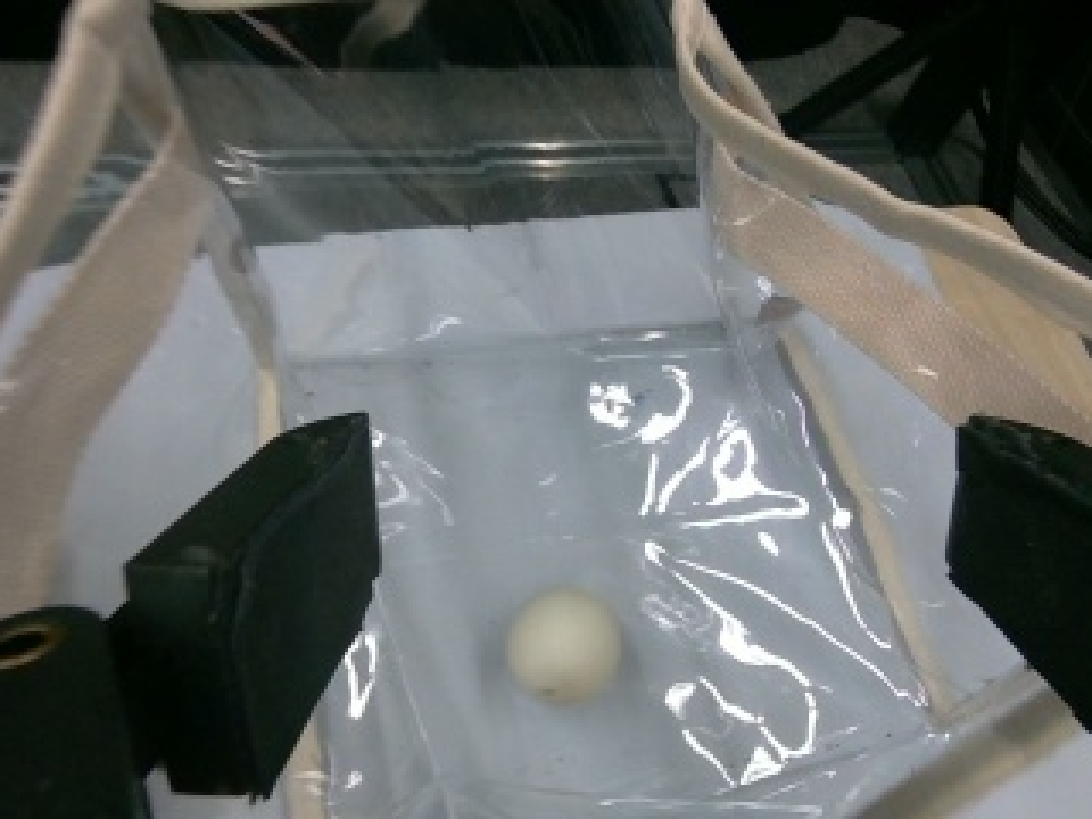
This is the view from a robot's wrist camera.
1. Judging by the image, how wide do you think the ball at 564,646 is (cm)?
4
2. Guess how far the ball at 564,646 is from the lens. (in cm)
28
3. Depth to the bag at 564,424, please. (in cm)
33
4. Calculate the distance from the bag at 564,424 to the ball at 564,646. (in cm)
10
